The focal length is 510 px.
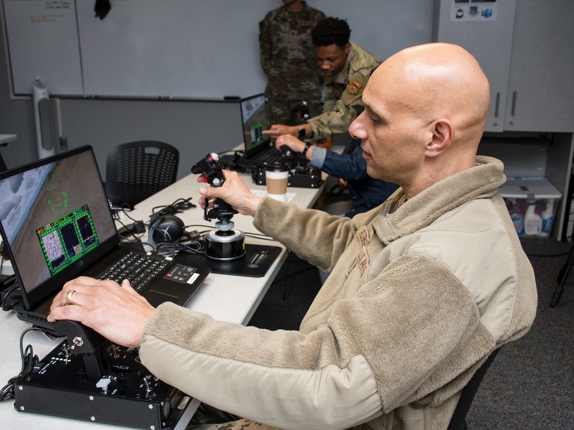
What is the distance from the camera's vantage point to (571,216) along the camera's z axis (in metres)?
3.71

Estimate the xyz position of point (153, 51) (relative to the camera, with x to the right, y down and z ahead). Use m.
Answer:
(-1.22, -1.50, 4.62)

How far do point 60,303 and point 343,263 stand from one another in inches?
23.5

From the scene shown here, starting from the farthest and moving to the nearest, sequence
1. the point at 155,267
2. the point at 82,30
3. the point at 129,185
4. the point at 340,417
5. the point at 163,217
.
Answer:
the point at 82,30
the point at 129,185
the point at 163,217
the point at 155,267
the point at 340,417

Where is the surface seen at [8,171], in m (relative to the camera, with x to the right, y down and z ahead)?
(-0.58, -0.09, 1.05)

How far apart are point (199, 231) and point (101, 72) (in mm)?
3575

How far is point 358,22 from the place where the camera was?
4.18 m

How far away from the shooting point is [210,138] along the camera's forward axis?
4733 mm

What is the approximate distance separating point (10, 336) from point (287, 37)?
357cm

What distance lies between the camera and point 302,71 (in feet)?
14.0

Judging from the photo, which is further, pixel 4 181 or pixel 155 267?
pixel 155 267

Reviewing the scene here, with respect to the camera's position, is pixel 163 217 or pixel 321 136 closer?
pixel 163 217

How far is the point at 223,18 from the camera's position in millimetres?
4408

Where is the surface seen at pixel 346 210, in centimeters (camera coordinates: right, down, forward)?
(33, -2, 281)

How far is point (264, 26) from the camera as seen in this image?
4.23 m

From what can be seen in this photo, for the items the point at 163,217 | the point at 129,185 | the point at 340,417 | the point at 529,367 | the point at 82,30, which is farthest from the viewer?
the point at 82,30

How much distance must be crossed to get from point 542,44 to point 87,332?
359 cm

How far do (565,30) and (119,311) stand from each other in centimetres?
360

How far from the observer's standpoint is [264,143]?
3.17 metres

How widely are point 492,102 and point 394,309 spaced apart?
3284 mm

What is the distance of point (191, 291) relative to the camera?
1.28 metres

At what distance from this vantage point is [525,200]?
3809 millimetres

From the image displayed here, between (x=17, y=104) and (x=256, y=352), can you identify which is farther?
(x=17, y=104)
